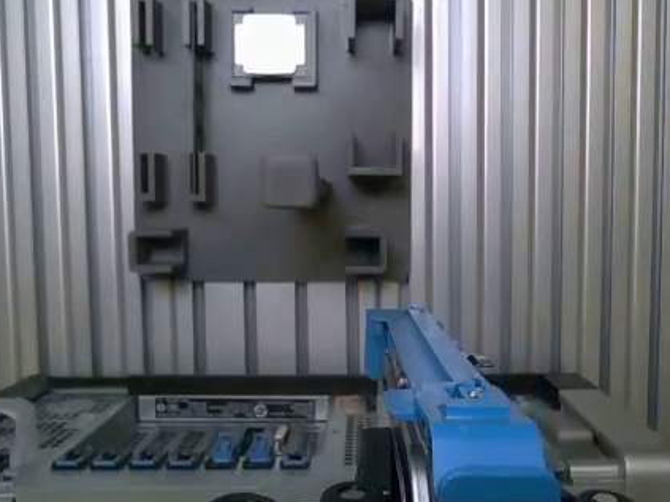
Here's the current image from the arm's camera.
[INFO] direct distance the small square chip at [274, 45]–the grey fixture plate at [274, 133]: 6.3 cm
[INFO] distance from camera to pixel [298, 16]: 45.3 cm
[INFO] the disk at [455, 426] camera depth: 11.0 cm
[INFO] the grey fixture plate at [274, 133] depth (from camera): 46.7 cm
[INFO] pixel [92, 11] distance from viewpoint: 47.6 cm
[INFO] pixel [208, 315]-pixel [488, 412] closer to camera: pixel [488, 412]
[INFO] estimated depth of the small square chip at [274, 45]: 45.1 cm
